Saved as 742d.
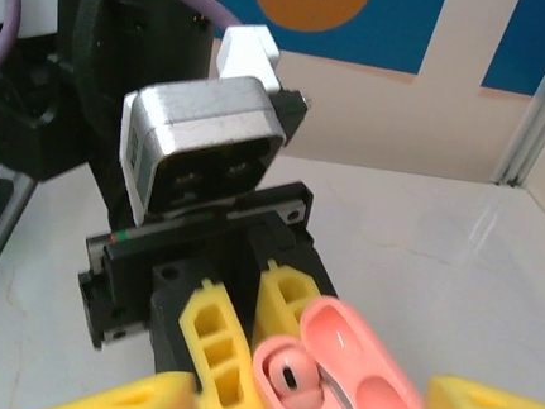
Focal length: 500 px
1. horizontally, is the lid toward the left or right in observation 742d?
right
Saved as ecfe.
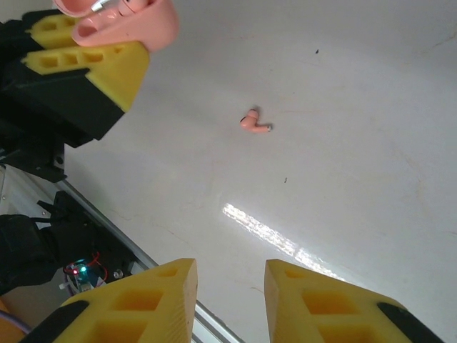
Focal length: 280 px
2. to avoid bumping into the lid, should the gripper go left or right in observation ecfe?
right
